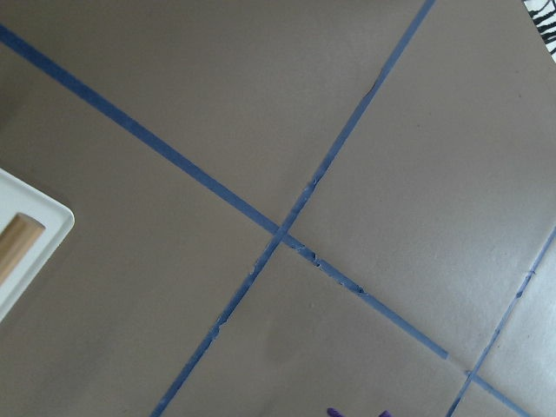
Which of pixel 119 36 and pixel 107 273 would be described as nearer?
pixel 119 36

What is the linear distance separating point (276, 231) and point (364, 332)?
0.175 m

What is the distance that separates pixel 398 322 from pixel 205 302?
250mm

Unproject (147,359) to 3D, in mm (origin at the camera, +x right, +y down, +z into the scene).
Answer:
(-114, 129, 351)

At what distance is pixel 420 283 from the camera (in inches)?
19.46

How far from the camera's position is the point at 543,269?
612mm

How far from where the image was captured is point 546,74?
536 millimetres

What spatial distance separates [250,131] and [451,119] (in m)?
0.254

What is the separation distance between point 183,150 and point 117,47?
8.9cm

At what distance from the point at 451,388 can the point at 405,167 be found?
0.330m

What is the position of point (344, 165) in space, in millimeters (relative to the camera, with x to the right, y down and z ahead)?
(67, -46, 412)

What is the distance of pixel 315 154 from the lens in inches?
15.49

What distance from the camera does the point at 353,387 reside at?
18.62 inches

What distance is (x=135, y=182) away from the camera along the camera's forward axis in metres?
0.321

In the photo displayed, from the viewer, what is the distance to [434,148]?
1.525 feet

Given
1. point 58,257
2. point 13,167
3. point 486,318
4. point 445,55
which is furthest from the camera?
point 486,318

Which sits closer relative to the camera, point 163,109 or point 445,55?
point 163,109

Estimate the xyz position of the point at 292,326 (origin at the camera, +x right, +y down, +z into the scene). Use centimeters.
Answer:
(1.4, 11.9, 41.7)

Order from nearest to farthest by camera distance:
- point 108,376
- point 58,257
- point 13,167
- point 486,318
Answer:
point 13,167, point 58,257, point 108,376, point 486,318

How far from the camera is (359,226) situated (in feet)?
1.428

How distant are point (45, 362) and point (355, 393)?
0.332 meters

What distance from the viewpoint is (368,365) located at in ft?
1.569

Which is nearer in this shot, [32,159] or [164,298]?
[32,159]
